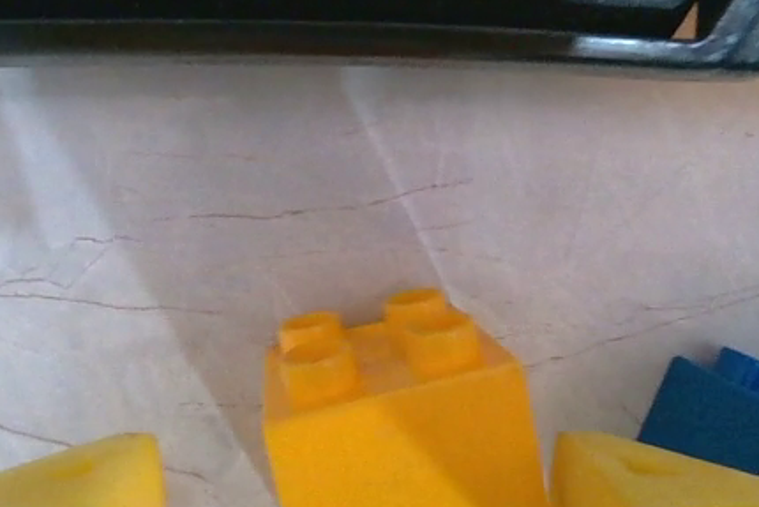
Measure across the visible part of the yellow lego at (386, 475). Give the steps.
Physical size ≈ 3.1 cm
Edges: (280, 493), (539, 450)
Size in pixels = √((539 - 280)² + (493 - 450)²) = 263 px
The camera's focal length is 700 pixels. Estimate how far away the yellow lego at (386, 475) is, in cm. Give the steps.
Distance = focal length × physical size / size in pixels = 700 × 3.1 / 263 = 8.3 cm
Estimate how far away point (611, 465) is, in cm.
7.7
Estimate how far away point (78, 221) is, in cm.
10.5
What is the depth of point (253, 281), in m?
0.109
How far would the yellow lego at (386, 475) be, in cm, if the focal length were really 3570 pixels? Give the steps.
Distance = focal length × physical size / size in pixels = 3570 × 3.1 / 263 = 42.1 cm
